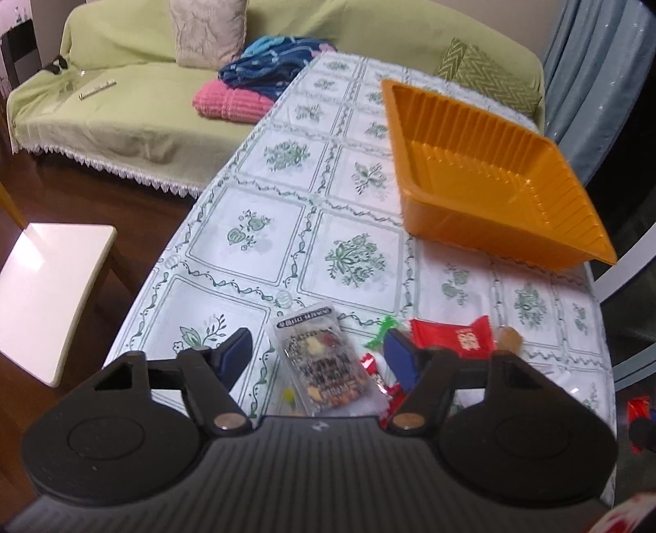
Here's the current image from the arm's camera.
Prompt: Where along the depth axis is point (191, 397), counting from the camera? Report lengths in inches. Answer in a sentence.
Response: Point (191, 397) sits 2.8in from the camera.

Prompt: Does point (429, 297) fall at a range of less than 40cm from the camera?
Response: Yes

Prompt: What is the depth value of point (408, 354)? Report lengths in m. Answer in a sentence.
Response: Seen from the camera, point (408, 354) lies at a depth of 0.105m.

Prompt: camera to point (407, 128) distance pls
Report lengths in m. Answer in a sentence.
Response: Point (407, 128) lies at roughly 0.341m from the camera.

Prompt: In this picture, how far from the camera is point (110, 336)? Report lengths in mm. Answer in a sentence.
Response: The estimated depth of point (110, 336) from the camera is 863mm.

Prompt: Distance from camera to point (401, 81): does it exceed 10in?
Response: Yes

